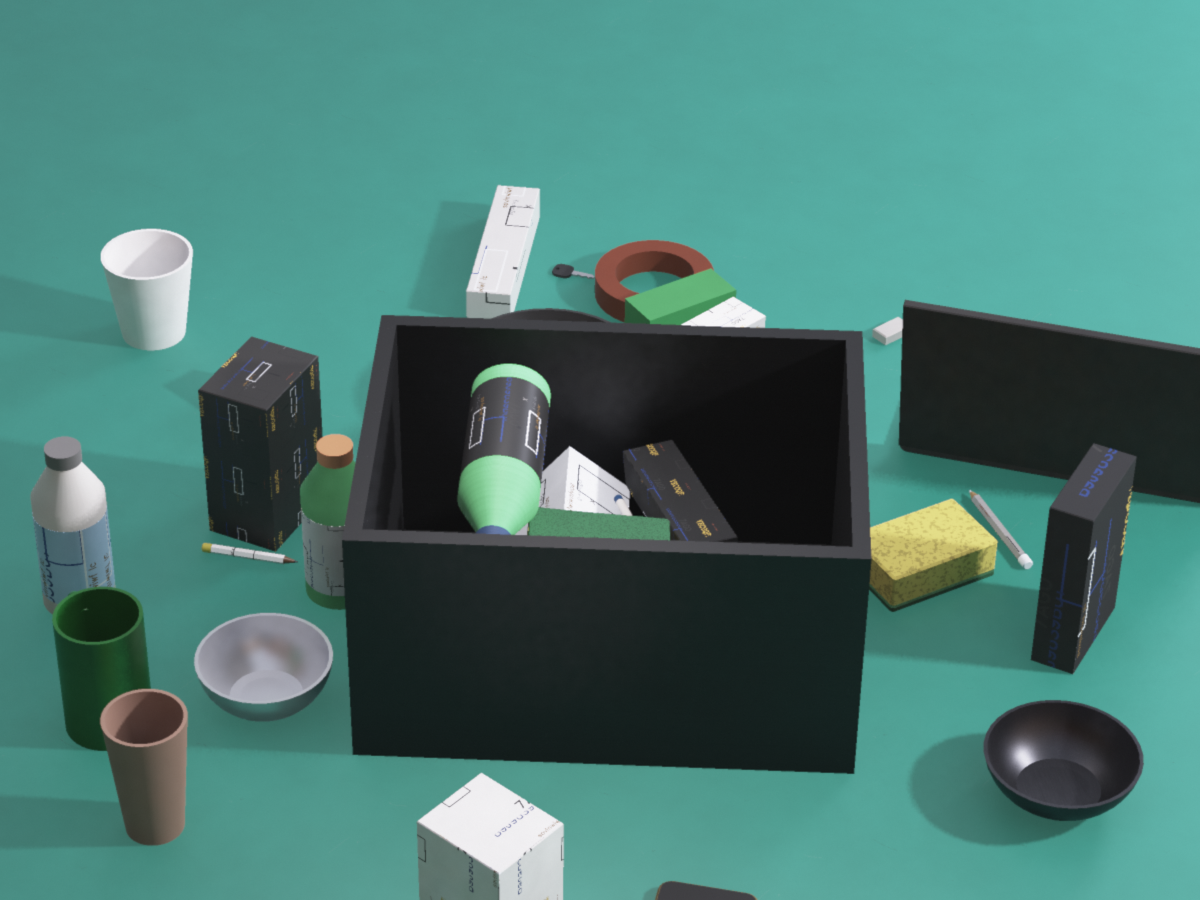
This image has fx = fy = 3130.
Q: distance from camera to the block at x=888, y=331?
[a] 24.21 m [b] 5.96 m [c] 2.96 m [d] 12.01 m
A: c
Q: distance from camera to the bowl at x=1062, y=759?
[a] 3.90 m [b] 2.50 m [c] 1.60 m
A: b
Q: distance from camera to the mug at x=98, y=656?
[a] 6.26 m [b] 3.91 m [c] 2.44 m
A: c
